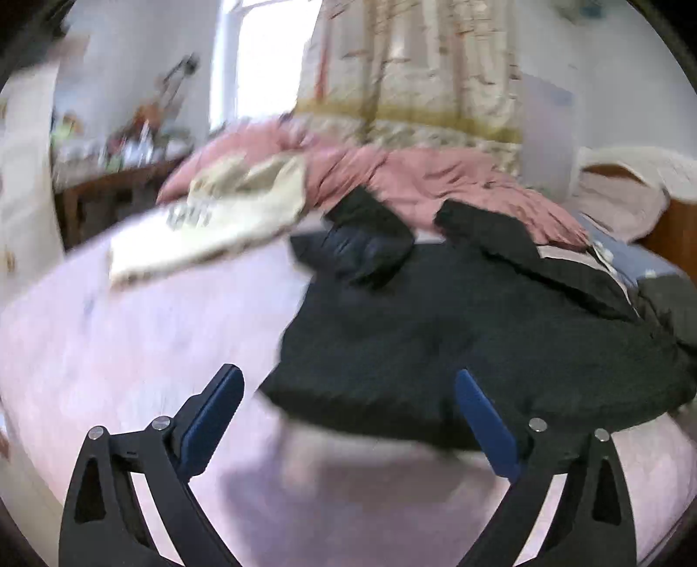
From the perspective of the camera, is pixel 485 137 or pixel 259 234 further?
pixel 485 137

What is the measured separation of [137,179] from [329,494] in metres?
1.53

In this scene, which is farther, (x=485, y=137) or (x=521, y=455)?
(x=485, y=137)

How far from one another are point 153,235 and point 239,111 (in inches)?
58.81

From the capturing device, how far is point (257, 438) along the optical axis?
159 millimetres

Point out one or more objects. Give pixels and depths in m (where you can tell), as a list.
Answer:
- cluttered table (115,177)
- cream garment (227,218): 0.464 m

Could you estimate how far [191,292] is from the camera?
1.050 feet

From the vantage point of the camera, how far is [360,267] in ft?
1.03

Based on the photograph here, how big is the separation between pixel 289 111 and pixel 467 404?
5.318ft

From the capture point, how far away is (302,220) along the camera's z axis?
635mm

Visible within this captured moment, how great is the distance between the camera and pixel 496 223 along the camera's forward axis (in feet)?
1.62

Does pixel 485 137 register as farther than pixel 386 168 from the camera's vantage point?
Yes

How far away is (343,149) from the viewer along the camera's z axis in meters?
0.75

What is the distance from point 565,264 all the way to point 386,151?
62.2 cm

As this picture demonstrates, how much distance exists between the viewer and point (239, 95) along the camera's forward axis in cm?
131.9

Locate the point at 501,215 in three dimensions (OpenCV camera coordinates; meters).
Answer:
(0.350, -0.169, 0.512)

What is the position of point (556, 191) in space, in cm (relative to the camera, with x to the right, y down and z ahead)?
(125.3, -58.6, 113.4)

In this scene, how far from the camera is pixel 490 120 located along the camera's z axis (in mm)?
972
